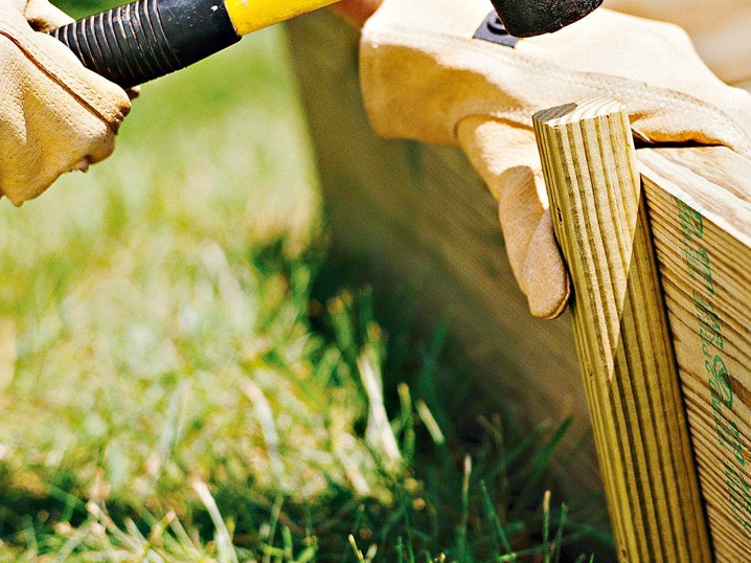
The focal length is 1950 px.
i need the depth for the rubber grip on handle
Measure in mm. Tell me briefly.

831 mm, roughly.

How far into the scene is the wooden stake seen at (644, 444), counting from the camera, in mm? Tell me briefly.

Somewhere near 816 mm.

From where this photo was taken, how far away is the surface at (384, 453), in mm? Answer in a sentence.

I'd say 1069 mm.

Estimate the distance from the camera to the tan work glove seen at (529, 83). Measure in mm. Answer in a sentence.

The depth is 868 mm.

